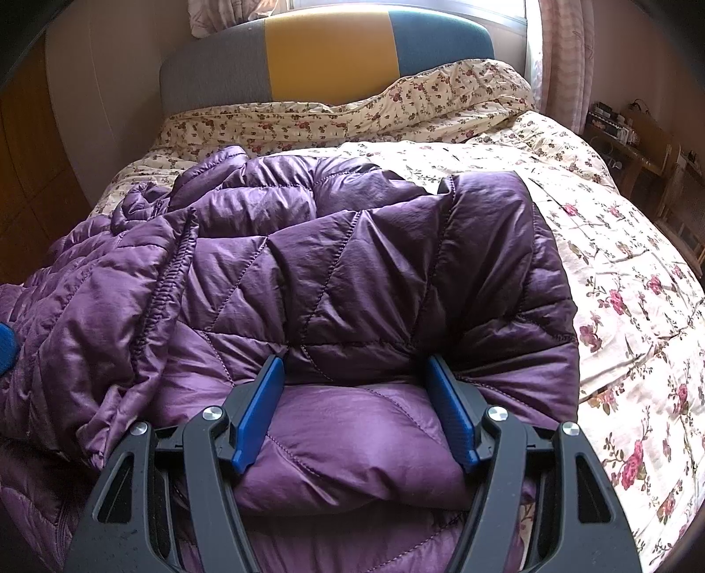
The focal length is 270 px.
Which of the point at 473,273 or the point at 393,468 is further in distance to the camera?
the point at 473,273

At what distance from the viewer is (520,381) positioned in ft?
0.319

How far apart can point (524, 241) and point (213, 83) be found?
3.029 ft

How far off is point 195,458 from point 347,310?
0.286 ft

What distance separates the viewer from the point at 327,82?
0.601 metres

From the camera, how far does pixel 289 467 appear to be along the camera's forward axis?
0.245 ft

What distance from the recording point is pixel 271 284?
133 mm

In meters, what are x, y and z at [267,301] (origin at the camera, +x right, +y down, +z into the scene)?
(-0.042, 0.003, 0.132)

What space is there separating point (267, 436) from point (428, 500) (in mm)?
61

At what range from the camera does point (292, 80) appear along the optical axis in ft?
1.932

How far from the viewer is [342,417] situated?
0.094 m

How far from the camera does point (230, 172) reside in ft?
0.746

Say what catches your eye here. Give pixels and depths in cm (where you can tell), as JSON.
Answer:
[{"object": "sleeve", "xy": [132, 300]}, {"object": "floral duvet", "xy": [617, 287]}, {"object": "purple quilted jacket", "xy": [353, 265], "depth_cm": 12.6}]

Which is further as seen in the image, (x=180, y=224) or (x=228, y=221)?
(x=228, y=221)

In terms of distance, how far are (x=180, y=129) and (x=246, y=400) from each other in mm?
909

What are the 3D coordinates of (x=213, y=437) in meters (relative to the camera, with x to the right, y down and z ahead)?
(-0.041, 0.043, 0.066)

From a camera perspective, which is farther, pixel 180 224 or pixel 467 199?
pixel 180 224

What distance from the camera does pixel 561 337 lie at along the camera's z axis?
0.314 ft
